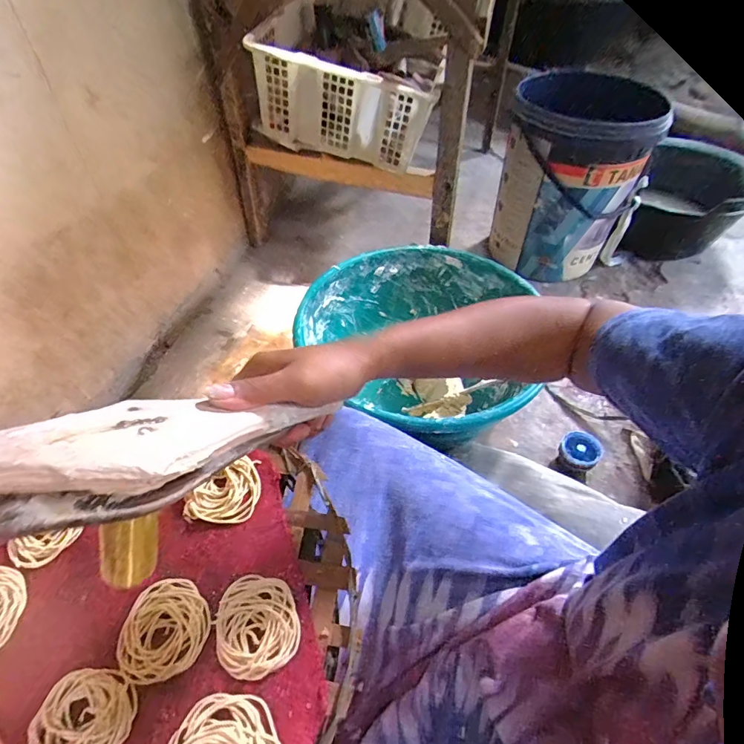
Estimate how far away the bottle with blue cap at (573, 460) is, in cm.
74.3
